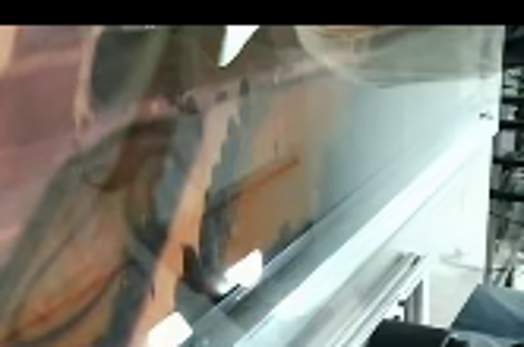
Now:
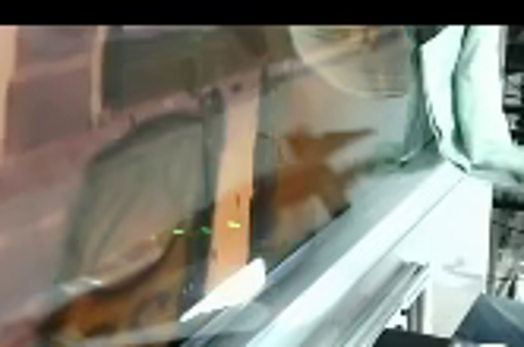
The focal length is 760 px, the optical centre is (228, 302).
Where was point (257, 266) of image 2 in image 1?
[254, 258]
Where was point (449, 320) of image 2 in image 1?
[447, 310]
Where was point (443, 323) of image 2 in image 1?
[440, 313]
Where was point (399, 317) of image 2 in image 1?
[396, 308]
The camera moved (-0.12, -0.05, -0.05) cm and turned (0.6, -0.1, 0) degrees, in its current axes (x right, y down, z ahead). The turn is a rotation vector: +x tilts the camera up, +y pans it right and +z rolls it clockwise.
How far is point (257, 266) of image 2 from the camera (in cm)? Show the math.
Match in image 1: (254, 258)
Lens distortion: small
Without the rotation = (254, 258) rotated by (-0.6, 0.1, 0) degrees = (255, 266)
Shift in x = 255 - 257 = -2 px, too small to triangulate
Depth: about 58.6 cm
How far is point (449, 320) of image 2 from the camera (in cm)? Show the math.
Match in image 1: (447, 310)
Lens distortion: small
Without the rotation = (447, 310) rotated by (-0.6, 0.1, 0) degrees = (448, 318)
Shift in y = 318 - 320 = -2 px, too small to triangulate
Depth: about 106.9 cm
